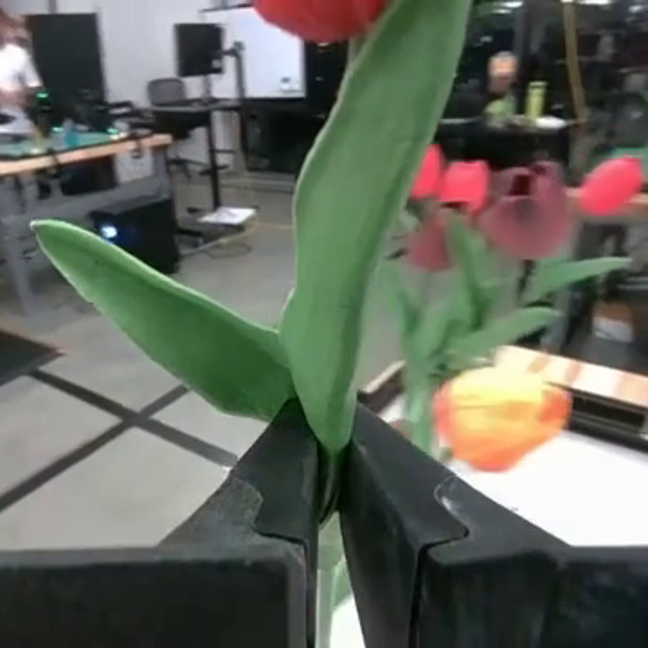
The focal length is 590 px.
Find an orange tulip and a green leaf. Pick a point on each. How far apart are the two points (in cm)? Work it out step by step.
Orange tulip: at (501, 407), depth: about 20.6 cm
Green leaf: at (364, 159), depth: about 8.5 cm
Difference in the image plane: about 8.6 cm
Depth difference = 20.6 - 8.5 = 12.1 cm
Total distance = sqrt(difference in the image plane^2 + depth difference^2) = sqrt(8.6^2 + 12.1^2) = 14.8 cm
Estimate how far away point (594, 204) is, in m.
0.42
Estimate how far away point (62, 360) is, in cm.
278.6
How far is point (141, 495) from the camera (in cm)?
189.3
